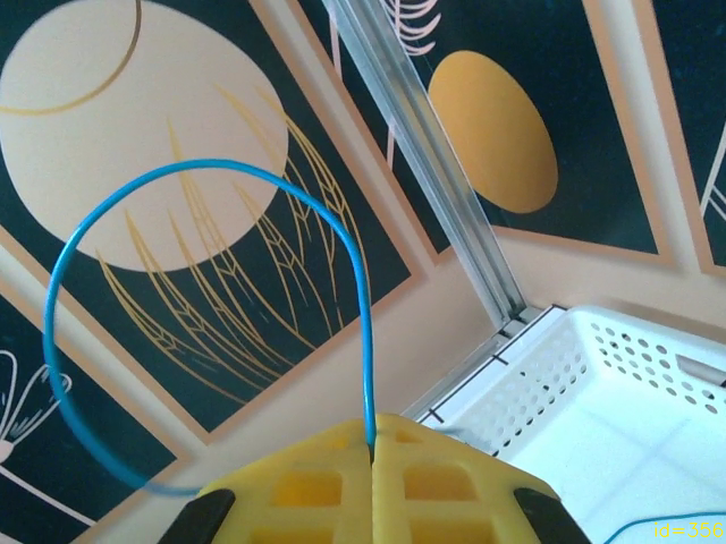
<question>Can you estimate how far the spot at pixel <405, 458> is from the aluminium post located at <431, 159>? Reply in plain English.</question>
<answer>Measured point to point, the aluminium post located at <431, 159> and the spot at pixel <405, 458> are 48.0 cm apart.</answer>
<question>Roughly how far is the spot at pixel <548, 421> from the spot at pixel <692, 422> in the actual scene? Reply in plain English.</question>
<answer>Measured point to point, the spot at pixel <548, 421> and the spot at pixel <692, 422> are 11.1 cm apart.</answer>
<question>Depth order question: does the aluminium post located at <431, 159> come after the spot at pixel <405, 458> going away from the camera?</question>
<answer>Yes.</answer>
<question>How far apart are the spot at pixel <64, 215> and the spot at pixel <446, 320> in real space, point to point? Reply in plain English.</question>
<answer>The vector from the spot at pixel <64, 215> to the spot at pixel <446, 320> has a length of 45.0 cm.</answer>
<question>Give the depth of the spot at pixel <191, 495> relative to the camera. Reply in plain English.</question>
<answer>The spot at pixel <191, 495> lies at roughly 51.9 cm from the camera.</answer>
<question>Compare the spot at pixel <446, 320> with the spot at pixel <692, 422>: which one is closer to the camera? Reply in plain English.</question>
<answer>From the camera's viewpoint, the closer of the spot at pixel <446, 320> and the spot at pixel <692, 422> is the spot at pixel <692, 422>.</answer>
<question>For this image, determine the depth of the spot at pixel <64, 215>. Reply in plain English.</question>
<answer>Relative to the camera, the spot at pixel <64, 215> sits at a depth of 41.6 cm.</answer>
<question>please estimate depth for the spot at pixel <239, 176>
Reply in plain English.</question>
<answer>The spot at pixel <239, 176> has a depth from the camera of 46.9 cm.</answer>
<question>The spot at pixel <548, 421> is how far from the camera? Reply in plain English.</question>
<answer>By my estimate, the spot at pixel <548, 421> is 41.7 cm from the camera.</answer>
